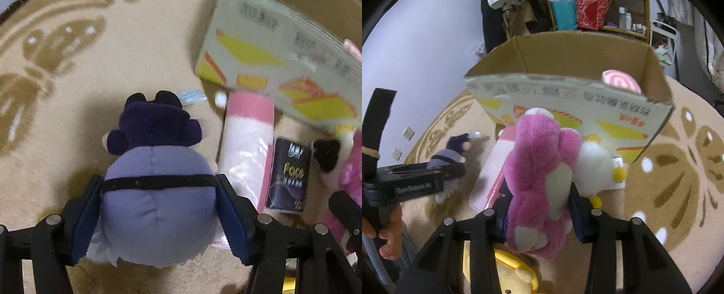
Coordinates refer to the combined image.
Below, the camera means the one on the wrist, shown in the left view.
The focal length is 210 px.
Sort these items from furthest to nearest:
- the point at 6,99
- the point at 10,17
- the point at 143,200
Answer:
the point at 10,17
the point at 6,99
the point at 143,200

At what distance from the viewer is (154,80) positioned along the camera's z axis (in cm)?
18.4

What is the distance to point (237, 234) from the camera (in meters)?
0.080

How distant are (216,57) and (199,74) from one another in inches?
1.48

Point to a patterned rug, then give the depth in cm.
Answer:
[34,120], 15.3 cm

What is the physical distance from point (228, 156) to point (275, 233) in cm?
10.2

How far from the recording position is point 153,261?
93mm

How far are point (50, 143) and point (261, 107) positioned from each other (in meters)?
0.193

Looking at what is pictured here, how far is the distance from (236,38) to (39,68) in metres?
0.201

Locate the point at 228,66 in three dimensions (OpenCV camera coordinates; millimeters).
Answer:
(41, -66, 158)

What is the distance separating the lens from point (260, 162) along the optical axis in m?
0.168

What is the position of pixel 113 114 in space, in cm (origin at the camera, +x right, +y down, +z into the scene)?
(-5.8, -2.8, 17.0)

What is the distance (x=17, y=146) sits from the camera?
14.5cm

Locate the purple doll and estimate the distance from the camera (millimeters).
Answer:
(157, 207), 89 millimeters

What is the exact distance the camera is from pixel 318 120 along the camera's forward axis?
18.6cm

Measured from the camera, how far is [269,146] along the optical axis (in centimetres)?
17.2

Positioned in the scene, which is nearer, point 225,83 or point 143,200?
point 143,200

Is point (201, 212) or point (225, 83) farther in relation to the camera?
point (225, 83)

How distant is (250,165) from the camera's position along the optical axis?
166 mm
